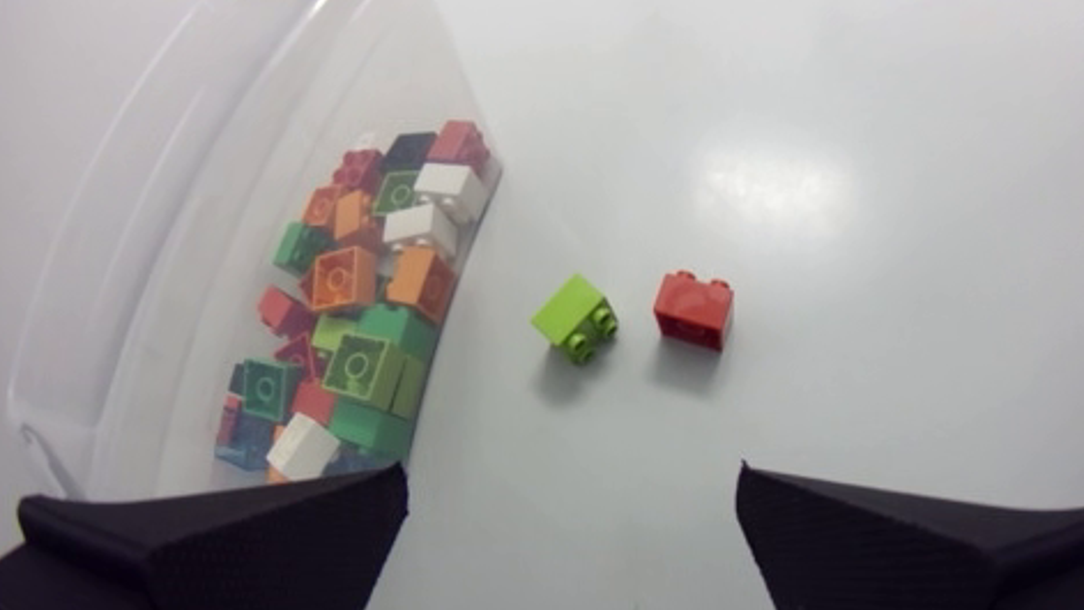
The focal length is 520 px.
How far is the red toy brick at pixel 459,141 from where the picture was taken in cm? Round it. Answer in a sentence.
The distance from the camera to the red toy brick at pixel 459,141 comes out to 26cm.

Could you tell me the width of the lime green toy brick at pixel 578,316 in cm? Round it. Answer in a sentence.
The lime green toy brick at pixel 578,316 is approximately 3cm in width.

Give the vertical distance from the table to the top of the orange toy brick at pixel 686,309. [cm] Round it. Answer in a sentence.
The top of the orange toy brick at pixel 686,309 is 3cm above the table.

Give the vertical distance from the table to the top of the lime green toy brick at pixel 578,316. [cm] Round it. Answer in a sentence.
Measured up from the table, the highest point of the lime green toy brick at pixel 578,316 is at 3cm.

